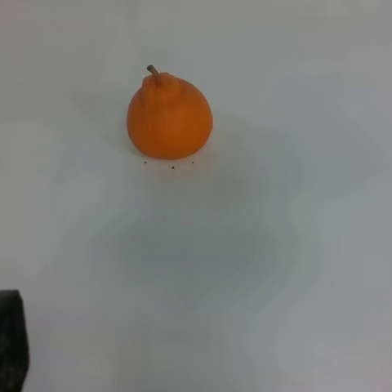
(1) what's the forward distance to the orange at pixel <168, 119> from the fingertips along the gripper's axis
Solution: ~0.340 metres
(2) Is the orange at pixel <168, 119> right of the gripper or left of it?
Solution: Left
